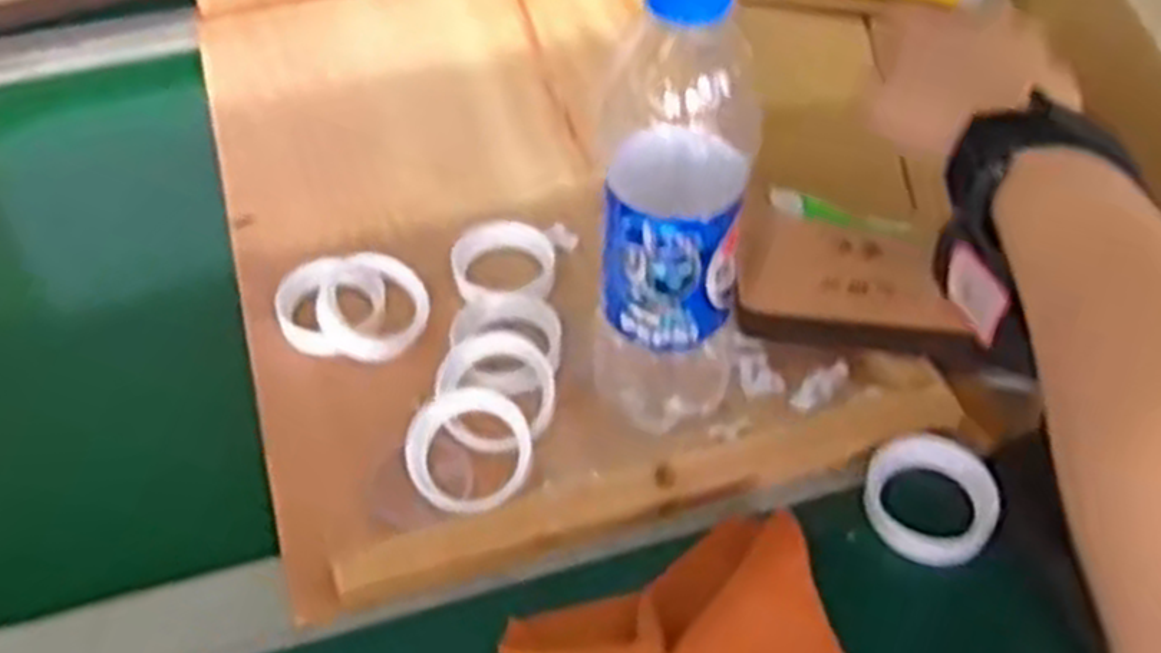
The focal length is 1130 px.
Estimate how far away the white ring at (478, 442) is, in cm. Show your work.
Opposite edges: (402, 451), (533, 451)
Real size: about 5.8 cm
Size in the image = 533 - 402 = 131 px
Distance = focal length * real size / size in the image = 1130 * 5.8 / 131 = 50.0 cm
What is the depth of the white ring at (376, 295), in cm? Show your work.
Opposite edges: (316, 308), (430, 308)
Real size: about 5.7 cm
Size in the image = 430 - 316 = 114 px
Distance = focal length * real size / size in the image = 1130 * 5.7 / 114 = 56.5 cm
